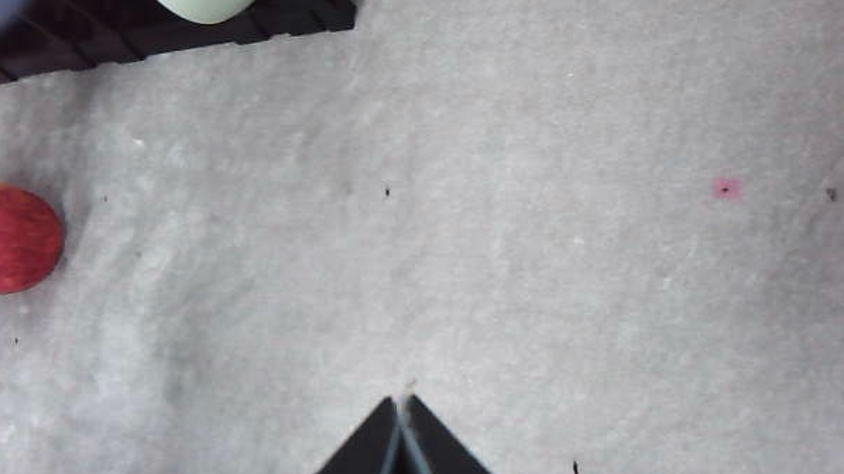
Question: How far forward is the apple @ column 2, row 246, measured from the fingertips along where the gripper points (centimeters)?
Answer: 26.6

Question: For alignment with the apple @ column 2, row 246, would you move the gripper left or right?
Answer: left

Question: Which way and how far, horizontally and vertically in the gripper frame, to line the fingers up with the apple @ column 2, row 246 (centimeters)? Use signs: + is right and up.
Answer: [-24.9, -4.6]

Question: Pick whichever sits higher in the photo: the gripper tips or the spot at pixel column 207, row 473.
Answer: the gripper tips

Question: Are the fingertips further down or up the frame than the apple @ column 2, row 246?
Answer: down

